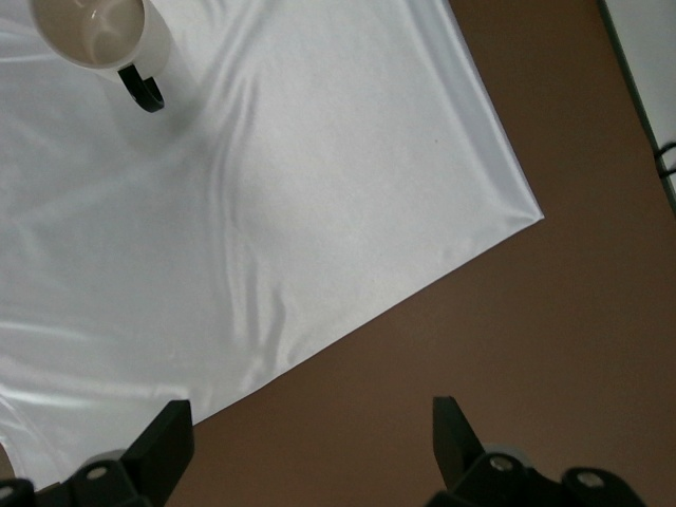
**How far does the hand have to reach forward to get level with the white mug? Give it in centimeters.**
The white mug lies ahead of the gripper tips, along the gripper axis, by 28.2cm.

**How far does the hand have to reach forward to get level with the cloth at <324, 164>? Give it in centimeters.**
The cloth at <324, 164> lies ahead of the gripper tips, along the gripper axis, by 32.2cm.

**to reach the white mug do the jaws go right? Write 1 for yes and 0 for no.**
0

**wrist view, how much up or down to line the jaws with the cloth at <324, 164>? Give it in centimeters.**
In the end effector frame, the vertical misalignment between the approach axis and the cloth at <324, 164> is 12.8cm up.

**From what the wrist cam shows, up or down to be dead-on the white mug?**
To face the white mug head-on, the arm should shift in its camera frame up.

